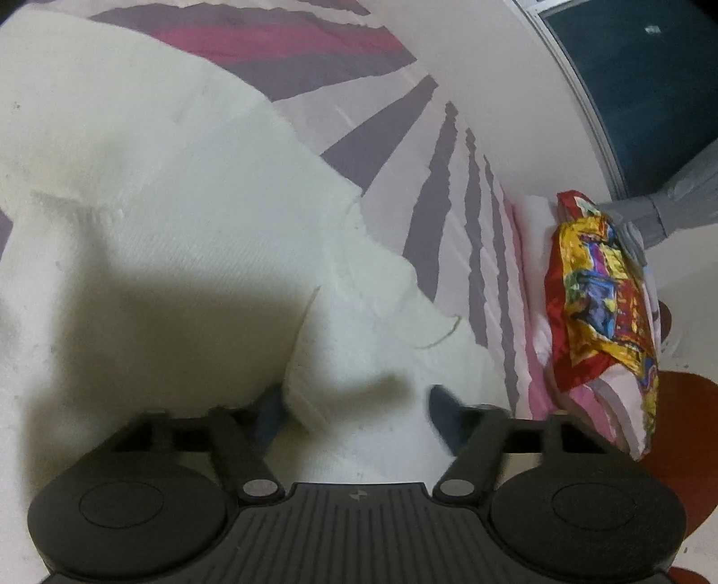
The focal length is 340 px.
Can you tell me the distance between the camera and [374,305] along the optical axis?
0.21 meters

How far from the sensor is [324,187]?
0.21 m

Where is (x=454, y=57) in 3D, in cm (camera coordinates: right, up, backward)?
(28.7, 76.4, -76.4)

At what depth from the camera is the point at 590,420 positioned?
54.6 centimetres

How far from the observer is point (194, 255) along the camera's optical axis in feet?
0.42

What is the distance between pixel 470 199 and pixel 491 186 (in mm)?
347

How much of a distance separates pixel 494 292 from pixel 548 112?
800 mm

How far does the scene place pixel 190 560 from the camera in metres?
0.04

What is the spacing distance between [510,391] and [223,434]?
0.37 meters

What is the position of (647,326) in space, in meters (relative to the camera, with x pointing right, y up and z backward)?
(0.599, -0.030, -0.506)

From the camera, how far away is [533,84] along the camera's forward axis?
74.9 cm

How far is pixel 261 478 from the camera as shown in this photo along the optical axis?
0.209ft

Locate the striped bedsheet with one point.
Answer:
(449, 148)

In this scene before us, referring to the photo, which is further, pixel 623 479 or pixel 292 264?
pixel 292 264

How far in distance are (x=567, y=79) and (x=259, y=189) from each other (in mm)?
1113

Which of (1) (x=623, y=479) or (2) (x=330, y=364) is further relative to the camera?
(2) (x=330, y=364)

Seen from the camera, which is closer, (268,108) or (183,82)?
(183,82)

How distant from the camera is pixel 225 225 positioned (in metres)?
0.14

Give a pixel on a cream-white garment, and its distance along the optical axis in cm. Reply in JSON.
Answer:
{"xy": [170, 233], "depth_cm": 12.0}
